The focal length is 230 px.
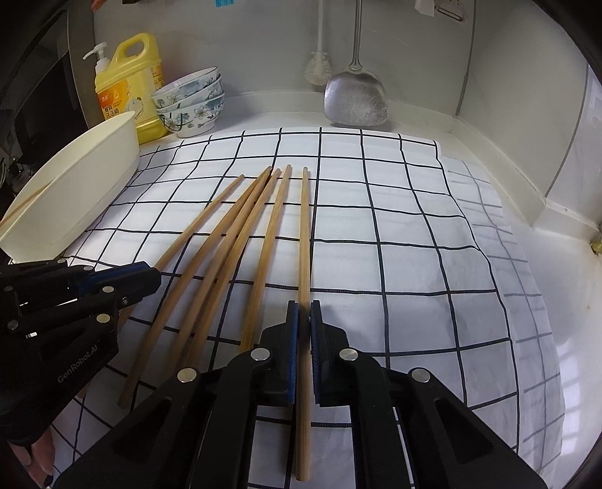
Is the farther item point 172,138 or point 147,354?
point 172,138

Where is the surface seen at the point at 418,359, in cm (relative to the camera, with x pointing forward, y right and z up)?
(10.9, 6.5, -5.7)

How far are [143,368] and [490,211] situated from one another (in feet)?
1.102

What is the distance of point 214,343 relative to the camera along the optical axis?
0.116 meters

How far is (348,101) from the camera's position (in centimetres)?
26.5

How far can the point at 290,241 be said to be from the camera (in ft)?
0.532

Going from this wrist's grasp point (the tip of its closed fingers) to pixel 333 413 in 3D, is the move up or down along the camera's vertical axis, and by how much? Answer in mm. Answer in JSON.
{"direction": "down", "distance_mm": 40}

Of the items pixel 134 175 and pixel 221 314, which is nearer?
pixel 221 314

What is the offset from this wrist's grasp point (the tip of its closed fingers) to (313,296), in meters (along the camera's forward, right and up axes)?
(0.007, 0.005, 0.013)

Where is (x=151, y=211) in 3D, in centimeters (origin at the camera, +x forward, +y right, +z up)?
(18.7, -14.7, 4.4)

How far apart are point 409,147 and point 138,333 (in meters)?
0.311

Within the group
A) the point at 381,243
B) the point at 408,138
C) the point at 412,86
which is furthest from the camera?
the point at 412,86

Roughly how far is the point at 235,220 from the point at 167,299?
7.8cm

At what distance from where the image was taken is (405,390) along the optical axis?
6.0 cm

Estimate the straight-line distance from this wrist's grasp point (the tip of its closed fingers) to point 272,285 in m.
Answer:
0.029

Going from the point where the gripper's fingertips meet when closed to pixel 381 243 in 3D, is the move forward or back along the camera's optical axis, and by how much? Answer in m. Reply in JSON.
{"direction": "forward", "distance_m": 0.030}

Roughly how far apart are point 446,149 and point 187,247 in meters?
0.381

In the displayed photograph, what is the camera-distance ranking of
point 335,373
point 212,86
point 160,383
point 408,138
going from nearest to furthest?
1. point 335,373
2. point 160,383
3. point 408,138
4. point 212,86

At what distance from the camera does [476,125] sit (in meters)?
0.273

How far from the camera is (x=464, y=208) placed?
7.41 inches

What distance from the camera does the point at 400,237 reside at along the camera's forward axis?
163 millimetres

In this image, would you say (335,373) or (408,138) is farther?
(408,138)

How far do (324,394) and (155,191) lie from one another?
0.249 meters

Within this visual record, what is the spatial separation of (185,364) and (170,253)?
3.44 inches

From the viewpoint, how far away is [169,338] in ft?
0.379

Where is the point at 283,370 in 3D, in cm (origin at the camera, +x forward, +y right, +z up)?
(6.8, -0.6, -3.7)

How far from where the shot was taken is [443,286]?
135 millimetres
